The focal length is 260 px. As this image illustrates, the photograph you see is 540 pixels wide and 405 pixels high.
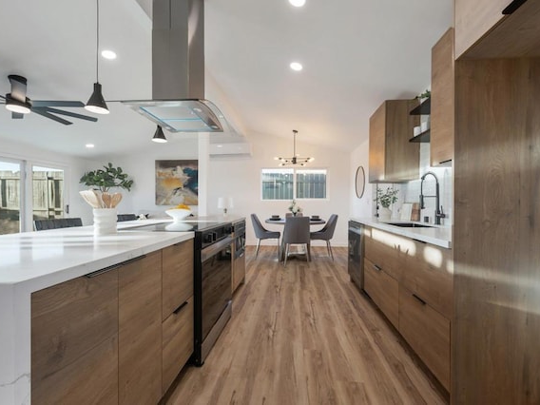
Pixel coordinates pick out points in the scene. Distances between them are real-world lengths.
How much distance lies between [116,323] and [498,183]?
6.14 feet

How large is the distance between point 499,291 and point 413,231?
0.60m

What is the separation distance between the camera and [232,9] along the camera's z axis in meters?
2.15

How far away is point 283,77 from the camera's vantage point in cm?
315

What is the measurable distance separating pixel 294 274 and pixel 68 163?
6.34 metres

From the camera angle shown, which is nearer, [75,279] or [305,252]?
[75,279]

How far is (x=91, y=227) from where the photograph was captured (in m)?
1.94

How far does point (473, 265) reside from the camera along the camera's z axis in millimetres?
1286

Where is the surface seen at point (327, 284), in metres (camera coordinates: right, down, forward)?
(0.78, 1.11, 3.42)

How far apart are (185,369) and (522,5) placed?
2.49 meters

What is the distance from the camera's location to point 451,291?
1.31 metres

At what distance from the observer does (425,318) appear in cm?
157

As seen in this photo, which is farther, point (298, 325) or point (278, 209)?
point (278, 209)

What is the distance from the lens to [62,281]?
73 cm

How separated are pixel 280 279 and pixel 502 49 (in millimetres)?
3189

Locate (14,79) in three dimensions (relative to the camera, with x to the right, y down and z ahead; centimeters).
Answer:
(-308, -149, 317)

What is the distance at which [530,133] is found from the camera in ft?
4.14

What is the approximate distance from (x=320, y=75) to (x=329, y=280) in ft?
8.72

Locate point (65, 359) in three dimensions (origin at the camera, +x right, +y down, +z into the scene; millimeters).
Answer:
(-589, 453, 751)

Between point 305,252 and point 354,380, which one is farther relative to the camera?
point 305,252

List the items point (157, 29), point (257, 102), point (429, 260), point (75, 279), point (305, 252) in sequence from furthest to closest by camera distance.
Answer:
1. point (305, 252)
2. point (257, 102)
3. point (157, 29)
4. point (429, 260)
5. point (75, 279)

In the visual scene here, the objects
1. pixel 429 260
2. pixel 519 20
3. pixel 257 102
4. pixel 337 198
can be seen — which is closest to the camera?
pixel 519 20

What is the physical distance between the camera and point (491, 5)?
3.53 feet
